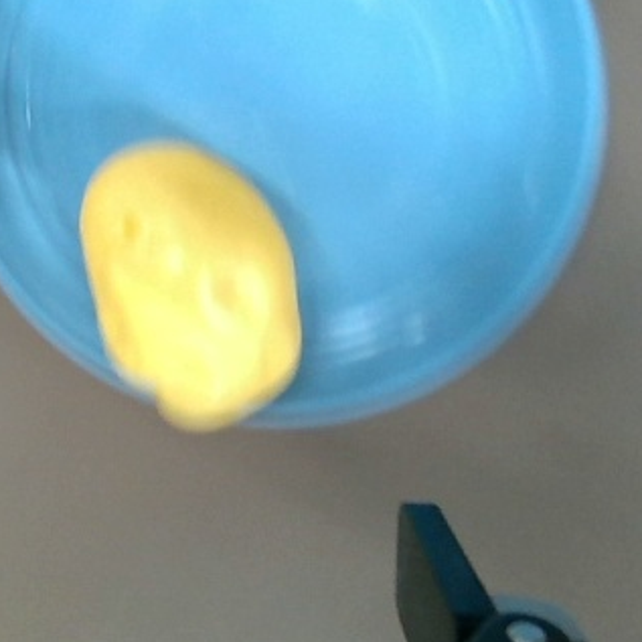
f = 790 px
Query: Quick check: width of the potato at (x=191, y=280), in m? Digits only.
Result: 0.061
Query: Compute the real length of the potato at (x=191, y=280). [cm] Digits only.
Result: 9.2
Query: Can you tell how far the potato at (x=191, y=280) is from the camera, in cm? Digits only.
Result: 22.8
